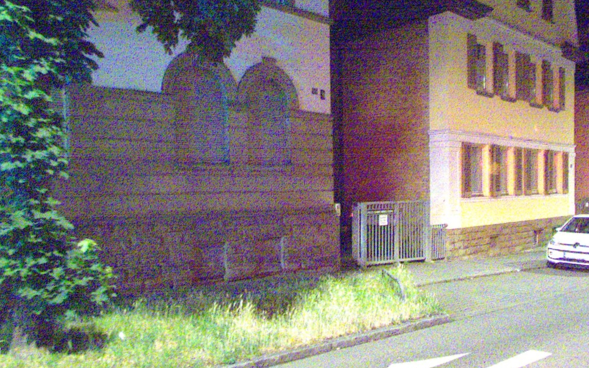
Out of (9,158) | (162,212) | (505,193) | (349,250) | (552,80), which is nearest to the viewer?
(9,158)

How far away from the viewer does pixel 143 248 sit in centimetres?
810

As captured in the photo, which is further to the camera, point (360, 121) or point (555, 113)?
point (555, 113)

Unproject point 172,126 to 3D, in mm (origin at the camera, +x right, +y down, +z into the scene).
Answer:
(-2051, -929, 8555)

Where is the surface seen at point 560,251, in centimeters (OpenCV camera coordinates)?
(700, 172, 1394)

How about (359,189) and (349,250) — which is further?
(359,189)

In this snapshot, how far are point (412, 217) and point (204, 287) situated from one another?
6578 mm

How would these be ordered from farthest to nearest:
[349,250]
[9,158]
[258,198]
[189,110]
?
[349,250] → [258,198] → [189,110] → [9,158]

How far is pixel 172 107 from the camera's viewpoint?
28.1ft

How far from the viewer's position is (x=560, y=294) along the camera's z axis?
961cm

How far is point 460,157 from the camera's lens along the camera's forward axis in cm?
1496

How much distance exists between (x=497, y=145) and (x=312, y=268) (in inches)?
332

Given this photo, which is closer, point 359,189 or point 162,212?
point 162,212

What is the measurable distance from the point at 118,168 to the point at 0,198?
11.8 feet

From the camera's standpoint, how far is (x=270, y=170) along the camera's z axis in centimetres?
1005

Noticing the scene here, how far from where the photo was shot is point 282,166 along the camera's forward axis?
10.2 metres

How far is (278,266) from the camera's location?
10.1 metres

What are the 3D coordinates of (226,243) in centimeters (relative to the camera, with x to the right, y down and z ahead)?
(-124, 104, 928)

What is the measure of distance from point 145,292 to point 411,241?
7.55 m

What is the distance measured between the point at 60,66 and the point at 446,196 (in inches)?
472

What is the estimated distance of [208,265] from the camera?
29.8 feet

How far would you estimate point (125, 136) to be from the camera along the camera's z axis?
314 inches

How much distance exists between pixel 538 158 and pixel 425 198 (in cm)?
664
